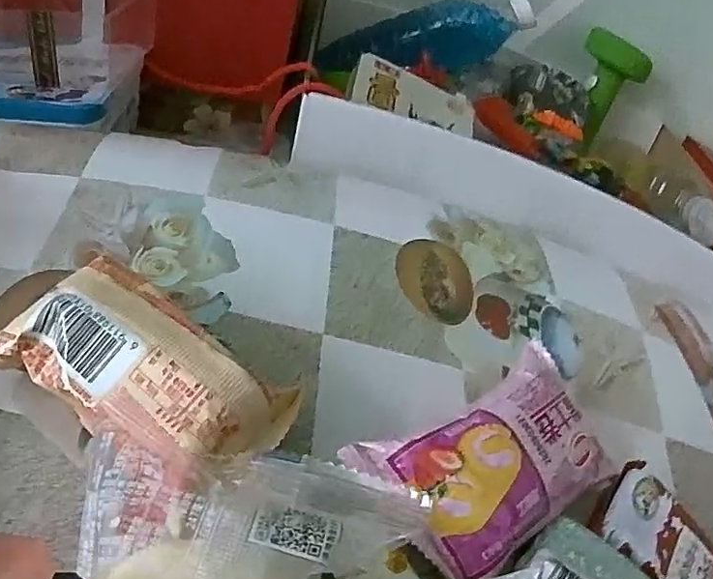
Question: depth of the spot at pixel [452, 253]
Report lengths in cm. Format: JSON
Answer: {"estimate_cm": 29.8}

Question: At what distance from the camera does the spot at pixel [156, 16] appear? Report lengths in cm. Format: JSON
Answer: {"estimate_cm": 39.6}

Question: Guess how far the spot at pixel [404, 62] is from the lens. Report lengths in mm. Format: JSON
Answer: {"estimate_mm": 527}

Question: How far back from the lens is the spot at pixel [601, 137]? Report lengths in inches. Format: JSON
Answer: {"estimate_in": 24.8}

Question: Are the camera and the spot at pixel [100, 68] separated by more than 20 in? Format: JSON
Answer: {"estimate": false}

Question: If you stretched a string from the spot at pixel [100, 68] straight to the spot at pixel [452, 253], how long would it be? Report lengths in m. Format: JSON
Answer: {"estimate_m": 0.262}

